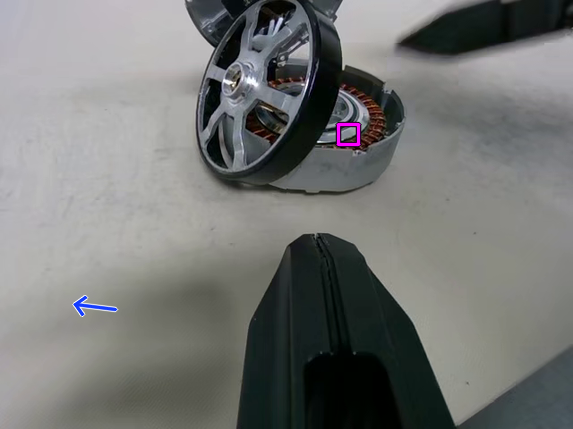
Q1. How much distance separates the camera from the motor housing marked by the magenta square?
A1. 16.5 centimetres

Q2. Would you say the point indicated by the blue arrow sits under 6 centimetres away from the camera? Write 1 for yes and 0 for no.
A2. 0

